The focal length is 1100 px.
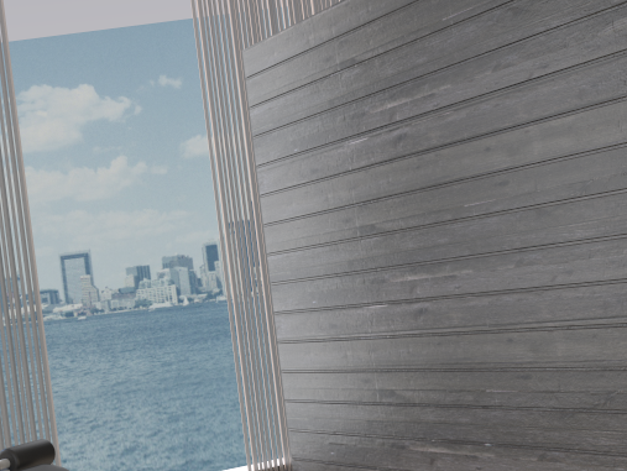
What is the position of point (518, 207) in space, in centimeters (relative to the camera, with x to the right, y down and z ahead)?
(64, -8, 354)

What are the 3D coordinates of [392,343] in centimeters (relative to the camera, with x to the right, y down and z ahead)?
(29, 40, 408)

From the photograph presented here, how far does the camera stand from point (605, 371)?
3301 millimetres

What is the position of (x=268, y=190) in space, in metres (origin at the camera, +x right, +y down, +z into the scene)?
(-0.19, -0.19, 4.67)

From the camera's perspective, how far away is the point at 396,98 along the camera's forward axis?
397 cm

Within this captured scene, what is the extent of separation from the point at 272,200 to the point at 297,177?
209 millimetres

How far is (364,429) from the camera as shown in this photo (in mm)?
4249

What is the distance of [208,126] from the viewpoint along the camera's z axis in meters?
5.15

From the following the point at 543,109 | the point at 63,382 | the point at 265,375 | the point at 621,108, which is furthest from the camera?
the point at 63,382

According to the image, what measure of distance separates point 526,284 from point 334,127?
110cm

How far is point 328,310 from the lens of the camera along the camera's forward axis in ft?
14.4

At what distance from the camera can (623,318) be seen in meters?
3.24

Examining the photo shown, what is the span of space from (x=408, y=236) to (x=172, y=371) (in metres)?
30.2

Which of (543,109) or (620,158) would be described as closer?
(620,158)

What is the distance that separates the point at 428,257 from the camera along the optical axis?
3889 mm

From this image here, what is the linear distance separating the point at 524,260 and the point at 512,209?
17 cm

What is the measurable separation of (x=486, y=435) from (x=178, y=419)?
30.5m

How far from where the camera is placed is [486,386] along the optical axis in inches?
146

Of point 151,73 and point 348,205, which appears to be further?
point 151,73

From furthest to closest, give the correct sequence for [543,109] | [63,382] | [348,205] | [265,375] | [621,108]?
[63,382] > [265,375] > [348,205] > [543,109] > [621,108]

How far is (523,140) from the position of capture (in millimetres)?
3504

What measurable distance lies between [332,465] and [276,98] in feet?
5.00

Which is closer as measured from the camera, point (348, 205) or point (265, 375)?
point (348, 205)
